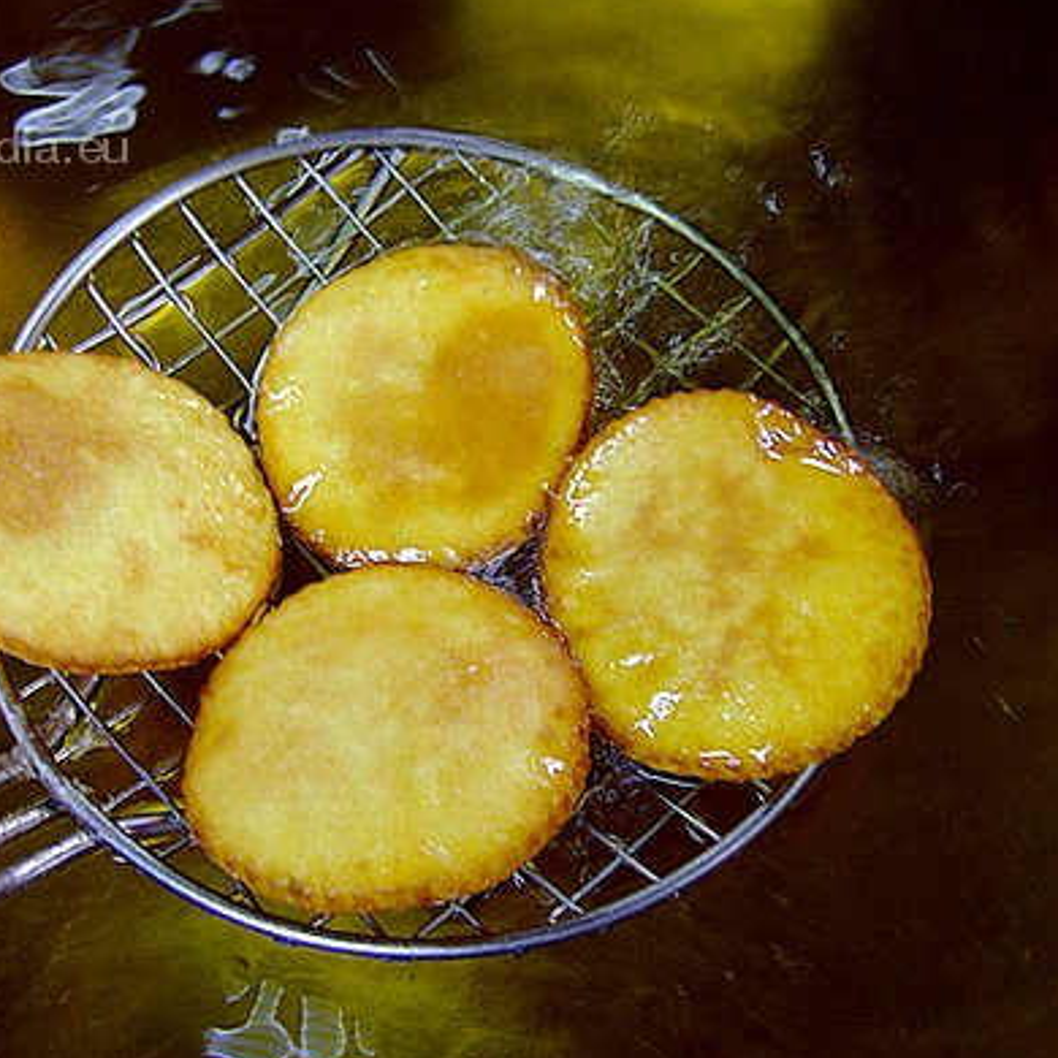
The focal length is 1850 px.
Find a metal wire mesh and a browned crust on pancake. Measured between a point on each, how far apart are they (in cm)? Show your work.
Metal wire mesh: at (218, 343), depth ≈ 39.2 cm
Browned crust on pancake: at (389, 741), depth ≈ 33.3 cm
Offset across the image ≈ 8.7 cm
Depth offset = 39.2 − 33.3 = 5.9 cm
Straight-line distance = √(offset across the image² + depth offset²) = √(8.7² + 5.9²) = 10.5 cm
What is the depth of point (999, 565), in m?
0.402
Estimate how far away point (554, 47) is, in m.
0.436
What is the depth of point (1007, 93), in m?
0.412
